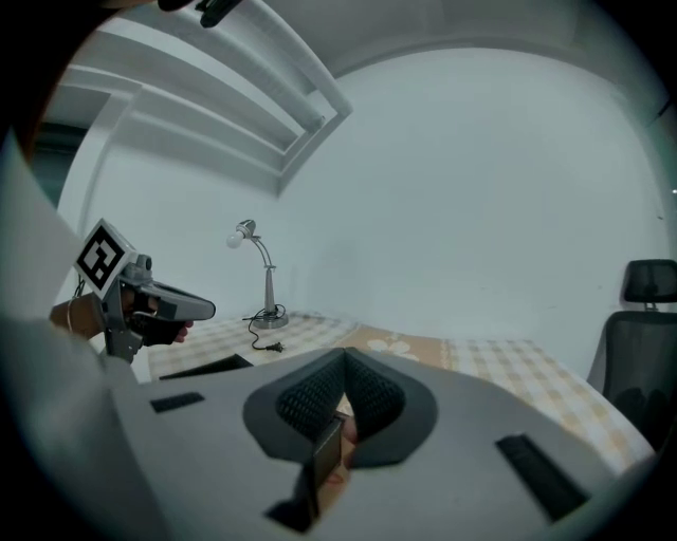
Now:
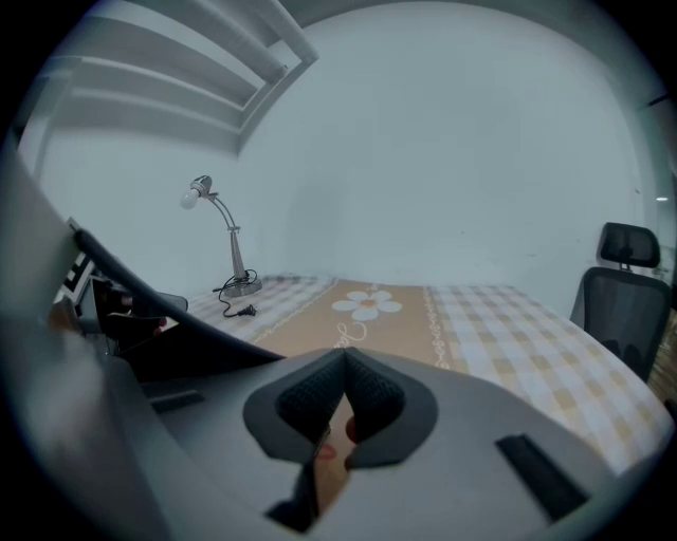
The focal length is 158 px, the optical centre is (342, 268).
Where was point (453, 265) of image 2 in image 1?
[472, 320]
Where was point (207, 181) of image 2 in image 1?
[252, 224]
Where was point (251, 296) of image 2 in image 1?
[278, 330]
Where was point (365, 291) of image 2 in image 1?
[385, 340]
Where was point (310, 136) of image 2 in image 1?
[344, 189]
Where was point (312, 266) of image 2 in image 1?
[337, 309]
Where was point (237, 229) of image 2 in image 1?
[273, 268]
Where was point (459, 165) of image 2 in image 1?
[481, 222]
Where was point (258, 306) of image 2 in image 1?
[285, 344]
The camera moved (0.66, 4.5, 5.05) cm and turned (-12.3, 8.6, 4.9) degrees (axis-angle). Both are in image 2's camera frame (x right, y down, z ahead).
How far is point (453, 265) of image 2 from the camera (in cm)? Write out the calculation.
Match in image 1: (472, 320)
Lens distortion: too large to triangulate
Depth by eye: about 46.4 cm
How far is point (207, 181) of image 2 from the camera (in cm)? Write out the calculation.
Match in image 1: (252, 224)
Lens distortion: too large to triangulate
Depth by eye: about 34.8 cm
